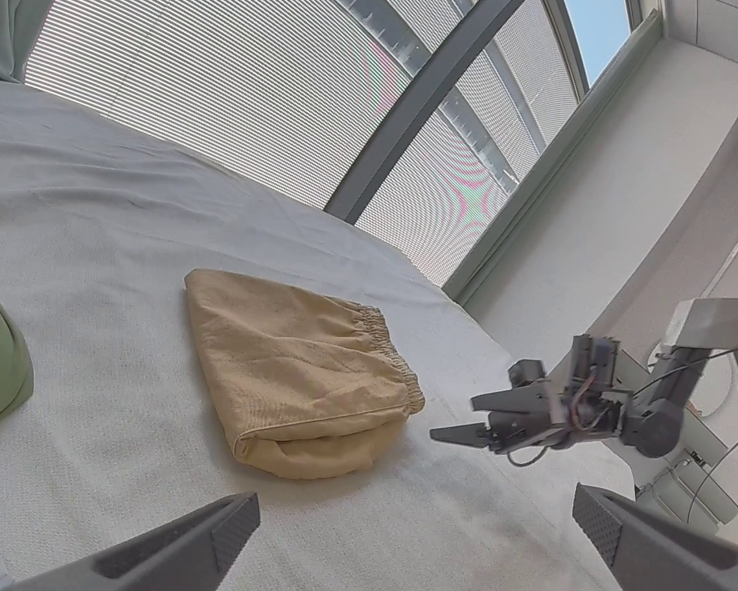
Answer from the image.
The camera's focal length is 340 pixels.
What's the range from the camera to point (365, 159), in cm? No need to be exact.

Roughly 147 cm from the viewpoint.

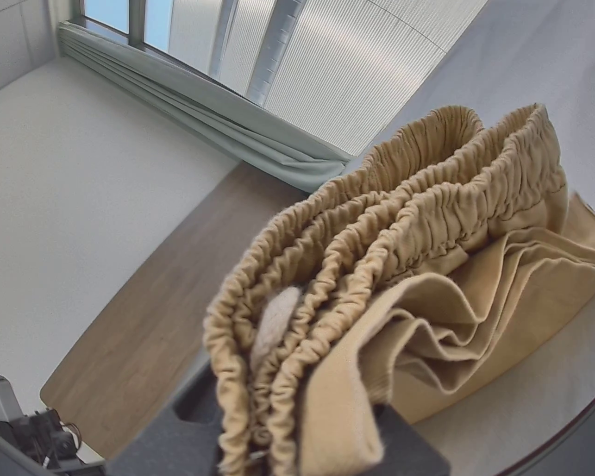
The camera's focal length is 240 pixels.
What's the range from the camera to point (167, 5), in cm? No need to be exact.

Roughly 85 cm from the viewpoint.

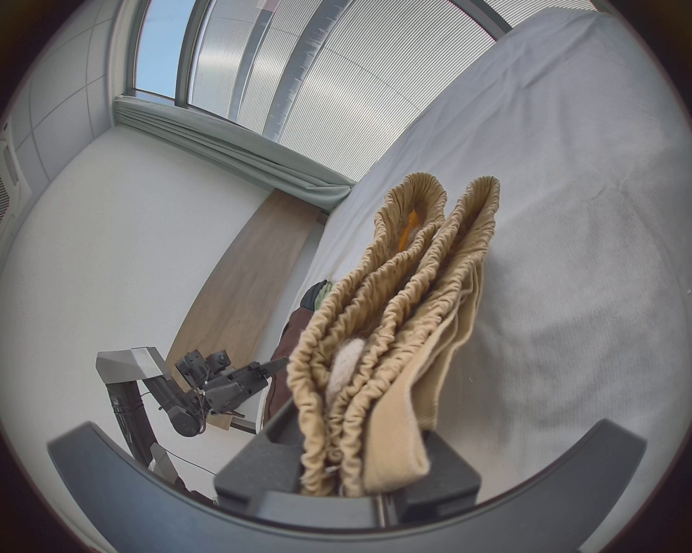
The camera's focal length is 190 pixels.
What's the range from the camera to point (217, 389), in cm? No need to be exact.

Roughly 19 cm from the viewpoint.

